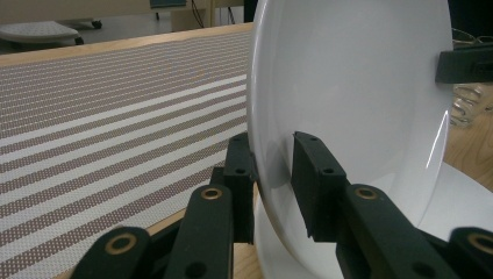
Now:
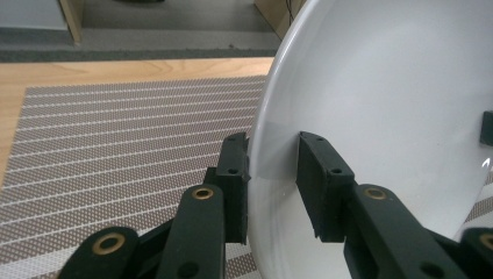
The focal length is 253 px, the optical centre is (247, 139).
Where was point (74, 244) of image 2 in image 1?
[22, 133]
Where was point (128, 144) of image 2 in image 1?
[52, 88]
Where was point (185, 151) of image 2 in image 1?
[97, 85]
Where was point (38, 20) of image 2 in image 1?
out of view
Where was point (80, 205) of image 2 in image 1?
[21, 117]
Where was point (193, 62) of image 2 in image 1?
[98, 44]
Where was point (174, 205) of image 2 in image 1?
[92, 108]
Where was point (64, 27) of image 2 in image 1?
out of view
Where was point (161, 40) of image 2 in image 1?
hidden
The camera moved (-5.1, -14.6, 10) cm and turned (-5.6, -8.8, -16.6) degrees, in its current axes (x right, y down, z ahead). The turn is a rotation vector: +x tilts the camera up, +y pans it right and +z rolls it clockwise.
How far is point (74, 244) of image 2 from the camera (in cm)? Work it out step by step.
Match in image 1: (22, 133)
Lens distortion: small
Corrected for the turn = (22, 133) rotated by (5.6, 8.8, 16.6) degrees = (93, 57)
Parallax in y = 57 - 244 = -187 px
Pixels from centre = 57 - 139 = -82 px
Depth = (focal length * move down - pixels from centre * move ahead) / parallax = (253 * (-14.6) - (-82) * 10) / (-187) = (-3693.8 - (-820)) / (-187) = -2873.8 / (-187) = 15.4 cm
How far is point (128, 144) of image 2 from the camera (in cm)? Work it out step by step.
Match in image 1: (52, 88)
Lens distortion: small
Corrected for the turn = (52, 88) rotated by (5.6, 8.8, 16.6) degrees = (126, 22)
Parallax in y = 22 - 144 = -122 px
Pixels from centre = 22 - 139 = -117 px
Depth = (focal length * move down - pixels from centre * move ahead) / parallax = (253 * (-14.6) - (-117) * 10) / (-122) = (-3693.8 - (-1170)) / (-122) = -2523.8 / (-122) = 20.7 cm
